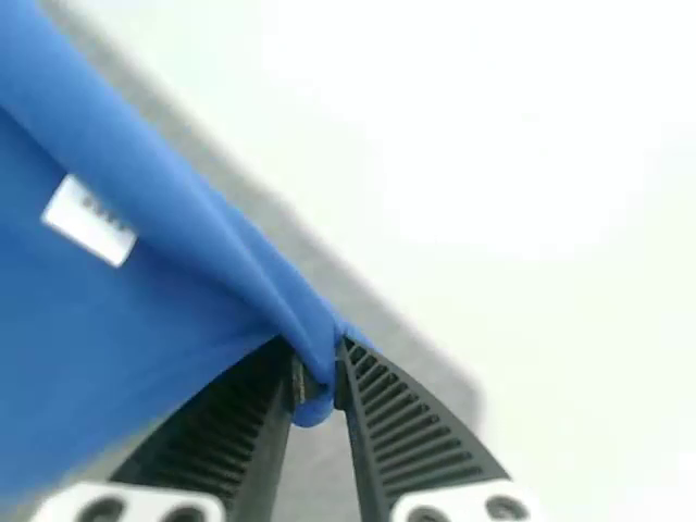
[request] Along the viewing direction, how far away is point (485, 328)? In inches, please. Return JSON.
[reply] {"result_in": 24.7}
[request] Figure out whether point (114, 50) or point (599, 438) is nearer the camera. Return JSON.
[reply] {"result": "point (114, 50)"}
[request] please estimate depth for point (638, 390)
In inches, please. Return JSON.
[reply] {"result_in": 22.2}
